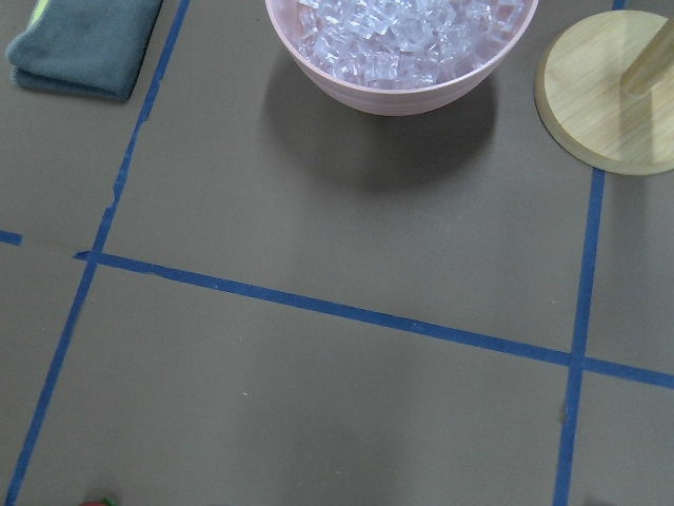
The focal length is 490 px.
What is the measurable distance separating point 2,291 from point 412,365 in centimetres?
35.6

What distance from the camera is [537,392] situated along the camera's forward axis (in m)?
0.37

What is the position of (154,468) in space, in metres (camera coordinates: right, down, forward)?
(-0.142, 0.168, 0.376)

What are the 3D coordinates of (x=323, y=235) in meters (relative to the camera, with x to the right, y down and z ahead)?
(-0.012, -0.013, 0.410)

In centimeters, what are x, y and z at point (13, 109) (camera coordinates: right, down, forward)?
(-31.3, -13.7, 46.7)

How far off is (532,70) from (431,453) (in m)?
0.34

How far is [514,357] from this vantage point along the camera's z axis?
37.5cm

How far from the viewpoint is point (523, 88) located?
16.89 inches

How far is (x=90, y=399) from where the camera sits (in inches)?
15.49

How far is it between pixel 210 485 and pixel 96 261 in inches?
8.23

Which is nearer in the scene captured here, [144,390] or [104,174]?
[144,390]

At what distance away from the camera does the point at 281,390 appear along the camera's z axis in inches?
15.07

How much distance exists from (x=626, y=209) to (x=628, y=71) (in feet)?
0.37

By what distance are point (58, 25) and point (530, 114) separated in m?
0.45

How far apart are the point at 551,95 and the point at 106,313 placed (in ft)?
1.37

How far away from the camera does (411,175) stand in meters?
0.42

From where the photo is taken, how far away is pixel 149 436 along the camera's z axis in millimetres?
382

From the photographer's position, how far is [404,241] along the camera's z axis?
15.88 inches

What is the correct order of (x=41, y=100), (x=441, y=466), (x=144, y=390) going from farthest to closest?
1. (x=41, y=100)
2. (x=144, y=390)
3. (x=441, y=466)

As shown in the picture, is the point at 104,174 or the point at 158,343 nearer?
the point at 158,343

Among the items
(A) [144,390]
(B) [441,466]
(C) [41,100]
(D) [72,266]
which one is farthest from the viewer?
(C) [41,100]

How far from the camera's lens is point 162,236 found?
422 mm

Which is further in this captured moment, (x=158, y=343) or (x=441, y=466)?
(x=158, y=343)
